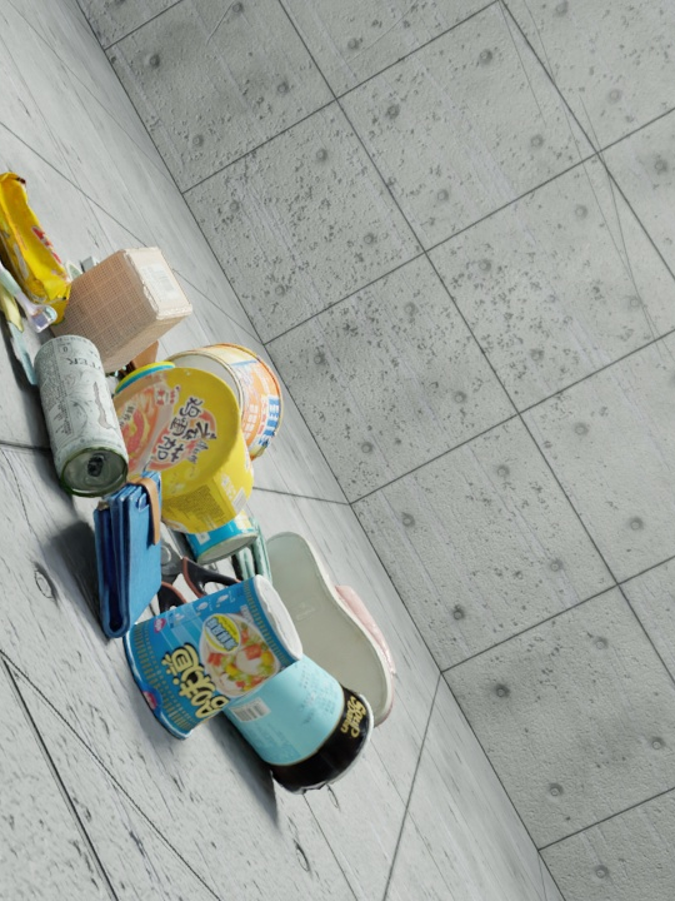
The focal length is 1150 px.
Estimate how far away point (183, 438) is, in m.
1.027
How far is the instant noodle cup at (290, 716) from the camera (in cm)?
99.9
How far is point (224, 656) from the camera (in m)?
0.815
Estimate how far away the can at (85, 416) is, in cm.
94.7
